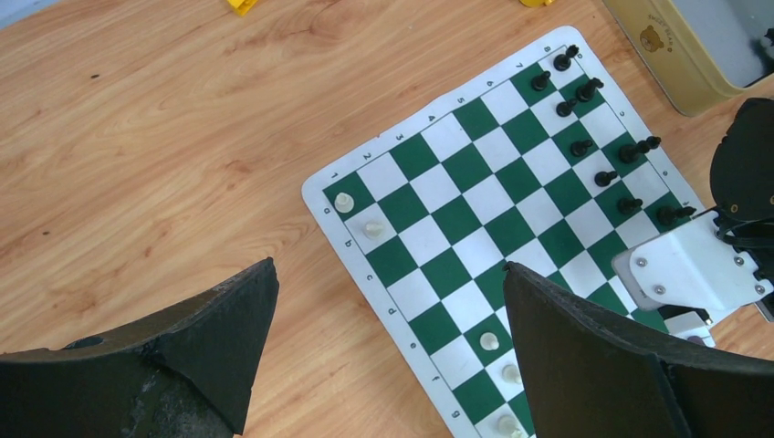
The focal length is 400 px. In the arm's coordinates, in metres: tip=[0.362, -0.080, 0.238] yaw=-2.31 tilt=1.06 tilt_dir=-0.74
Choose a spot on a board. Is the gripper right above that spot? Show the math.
Board: at (476, 189)
Spot straight below the gripper: (387, 281)
Gap right in the picture: about 0.086 m
Gap up in the picture: about 0.089 m
Picture right, in the arm's axes = (cos(yaw), sin(yaw)) = (cos(-2.31), sin(-2.31)) = (-0.674, -0.739)
Picture up, in the arm's axes = (-sin(yaw), cos(yaw)) = (0.739, -0.674)
Move = gap right * picture right + gap up * picture up = 0.086 * (-0.674, -0.739) + 0.089 * (0.739, -0.674) = (0.008, -0.124) m
New position = tip + move = (0.362, -0.080) + (0.008, -0.124) = (0.370, -0.204) m
Distance to move = sqrt(0.008^2 + (-0.124)^2) = 0.124 m
Lined up (within 0.02 m)? 0.124 >= 0.02, so no
